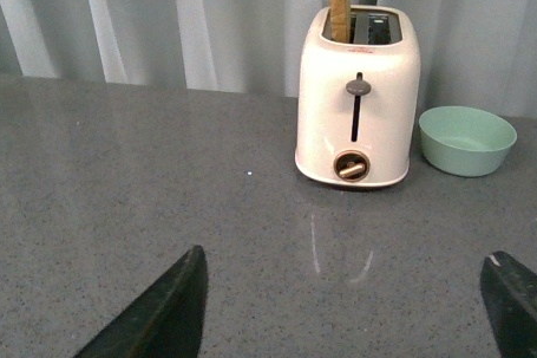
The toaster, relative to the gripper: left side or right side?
right

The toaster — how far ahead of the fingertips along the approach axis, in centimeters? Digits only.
35

